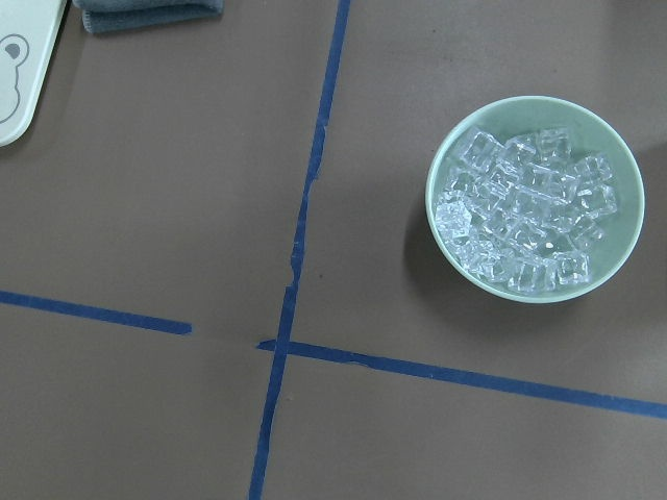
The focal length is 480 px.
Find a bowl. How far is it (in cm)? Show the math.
Location: (505, 119)
Edges: (425, 199), (643, 199)
Apparent size = 643 - 425 = 218 px
Real size ≈ 13.8 cm
Distance = focal length * real size / apparent size = 480 * 13.8 / 218 = 30.4 cm
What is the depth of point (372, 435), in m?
0.353
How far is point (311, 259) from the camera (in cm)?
37.4
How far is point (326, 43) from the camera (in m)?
0.397
